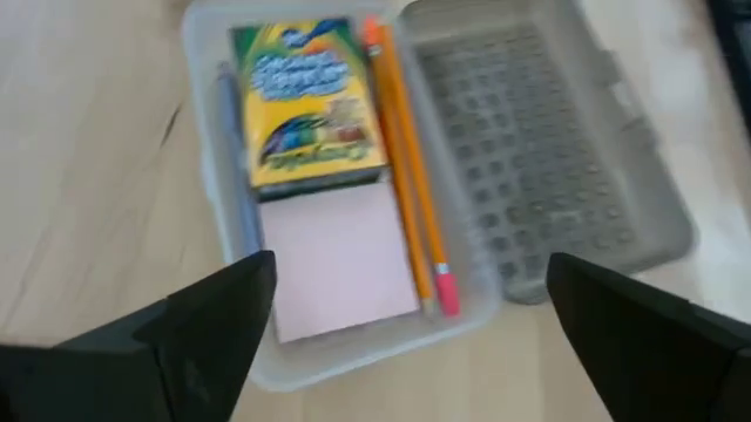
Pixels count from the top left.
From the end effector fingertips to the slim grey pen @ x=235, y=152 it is 5.8 inches.
